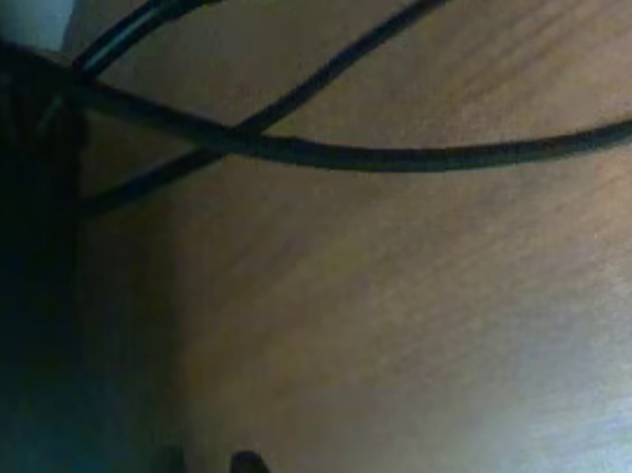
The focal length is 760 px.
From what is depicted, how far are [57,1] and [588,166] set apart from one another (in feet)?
2.257

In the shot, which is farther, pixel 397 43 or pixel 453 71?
pixel 397 43

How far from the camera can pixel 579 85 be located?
372mm

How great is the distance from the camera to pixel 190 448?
87.7 centimetres

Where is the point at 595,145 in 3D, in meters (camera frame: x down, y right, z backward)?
(-0.043, 0.129, -0.373)

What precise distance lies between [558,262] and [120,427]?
2.742 feet

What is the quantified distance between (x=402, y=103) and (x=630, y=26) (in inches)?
5.89

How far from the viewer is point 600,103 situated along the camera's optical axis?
14.46 inches

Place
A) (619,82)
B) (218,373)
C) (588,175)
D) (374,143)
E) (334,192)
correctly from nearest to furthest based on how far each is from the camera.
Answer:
(619,82), (588,175), (374,143), (334,192), (218,373)

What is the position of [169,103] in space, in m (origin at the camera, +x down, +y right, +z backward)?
(-0.130, -0.145, -0.726)

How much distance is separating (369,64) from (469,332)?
6.92 inches

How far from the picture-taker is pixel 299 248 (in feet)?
1.954

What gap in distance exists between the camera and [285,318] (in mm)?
636

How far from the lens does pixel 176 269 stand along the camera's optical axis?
2.622 feet

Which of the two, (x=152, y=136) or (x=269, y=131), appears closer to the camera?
(x=269, y=131)

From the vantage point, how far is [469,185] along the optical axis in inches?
17.38

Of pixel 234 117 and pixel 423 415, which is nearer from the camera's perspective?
pixel 423 415

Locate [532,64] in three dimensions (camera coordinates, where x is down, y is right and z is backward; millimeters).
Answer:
(-86, 106, -390)

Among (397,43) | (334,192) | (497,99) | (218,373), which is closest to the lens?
(497,99)

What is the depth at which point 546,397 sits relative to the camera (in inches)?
17.04

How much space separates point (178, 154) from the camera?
0.735 meters

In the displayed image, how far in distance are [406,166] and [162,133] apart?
350 millimetres

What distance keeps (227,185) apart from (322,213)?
0.138 metres
